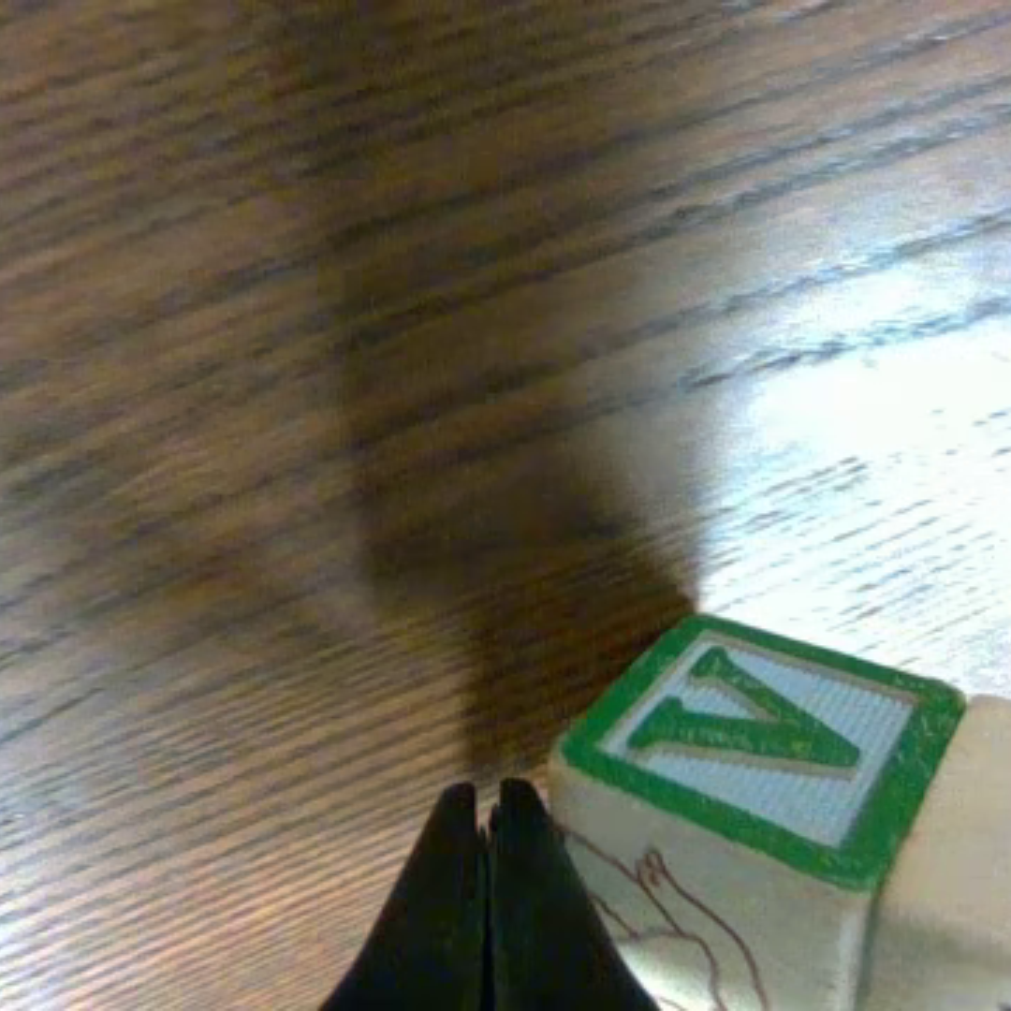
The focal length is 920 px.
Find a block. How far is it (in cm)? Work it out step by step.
Location: (742, 768)
Edge pixels: (553, 752), (882, 875)
Size in the image = √((882 − 553)² + (875 − 752)²) = 351 px
Real size ≈ 3.0 cm
Distance = focal length × real size ÷ size in the image = 920 × 3.0 ÷ 351 = 7.9 cm
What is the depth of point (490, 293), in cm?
8.1
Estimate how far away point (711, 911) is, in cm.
8.1
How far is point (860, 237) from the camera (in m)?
0.091
